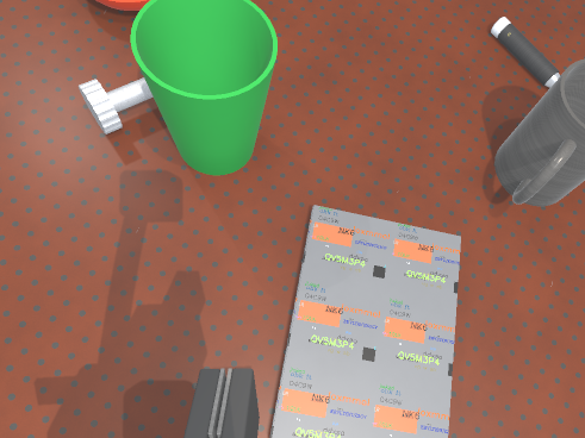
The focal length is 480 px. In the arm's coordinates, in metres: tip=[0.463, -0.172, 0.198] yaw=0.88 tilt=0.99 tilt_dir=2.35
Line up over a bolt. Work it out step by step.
Bolt: pixel (112, 101)
Going straight down, the gripper lands at: (240, 423)
Gap right in the image: about -0.105 m
Gap up in the image: about 0.240 m
Image right, in the arm's axes = (cos(yaw), sin(yaw)) = (cos(0.88), sin(0.88)) = (0.637, 0.771)
Image up, in the arm's axes = (-sin(yaw), cos(yaw)) = (-0.771, 0.637)
Move = gap right * image right + gap up * image up = -0.105 * (0.637, 0.771) + 0.240 * (-0.771, 0.637) = (-0.252, 0.072) m
Goal = tip + move = (0.463, -0.172) + (-0.252, 0.072) = (0.211, -0.100) m
Length of the move = sqrt((-0.252)^2 + 0.072^2) = 0.262 m
Lined up before the move (within 0.02 m)? 0.262 >= 0.02, so no
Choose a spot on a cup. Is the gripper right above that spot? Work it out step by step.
Cup: pixel (207, 61)
Going straight down, the gripper lands at: (240, 423)
Gap right in the image: about -0.032 m
Gap up in the image: about 0.262 m
Image right, in the arm's axes = (cos(yaw), sin(yaw)) = (cos(0.88), sin(0.88)) = (0.637, 0.771)
Image up, in the arm's axes = (-sin(yaw), cos(yaw)) = (-0.771, 0.637)
Move = gap right * image right + gap up * image up = -0.032 * (0.637, 0.771) + 0.262 * (-0.771, 0.637) = (-0.222, 0.142) m
Goal = tip + move = (0.463, -0.172) + (-0.222, 0.142) = (0.241, -0.030) m
Length of the move = sqrt((-0.222)^2 + 0.142^2) = 0.264 m
Lined up (within 0.02 m)? 0.264 >= 0.02, so no
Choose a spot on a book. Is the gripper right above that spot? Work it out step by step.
Book: pixel (371, 340)
Going straight down, the gripper lands at: (240, 423)
Gap right in the image: about 0.093 m
Gap up in the image: about 0.056 m
Image right, in the arm's axes = (cos(yaw), sin(yaw)) = (cos(0.88), sin(0.88)) = (0.637, 0.771)
Image up, in the arm's axes = (-sin(yaw), cos(yaw)) = (-0.771, 0.637)
Move = gap right * image right + gap up * image up = 0.093 * (0.637, 0.771) + 0.056 * (-0.771, 0.637) = (0.016, 0.107) m
Goal = tip + move = (0.463, -0.172) + (0.016, 0.107) = (0.479, -0.065) m
Length of the move = sqrt(0.016^2 + 0.107^2) = 0.108 m
Lined up (within 0.02 m)? 0.108 >= 0.02, so no
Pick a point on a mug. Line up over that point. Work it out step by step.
Mug: pixel (559, 129)
Going straight down, the gripper lands at: (240, 423)
Gap right in the image: about 0.226 m
Gap up in the image: about 0.202 m
Image right, in the arm's axes = (cos(yaw), sin(yaw)) = (cos(0.88), sin(0.88)) = (0.637, 0.771)
Image up, in the arm's axes = (-sin(yaw), cos(yaw)) = (-0.771, 0.637)
Move = gap right * image right + gap up * image up = 0.226 * (0.637, 0.771) + 0.202 * (-0.771, 0.637) = (-0.012, 0.303) m
Goal = tip + move = (0.463, -0.172) + (-0.012, 0.303) = (0.451, 0.131) m
Length of the move = sqrt((-0.012)^2 + 0.303^2) = 0.303 m
Lined up before the move (within 0.02 m)? 0.303 >= 0.02, so no
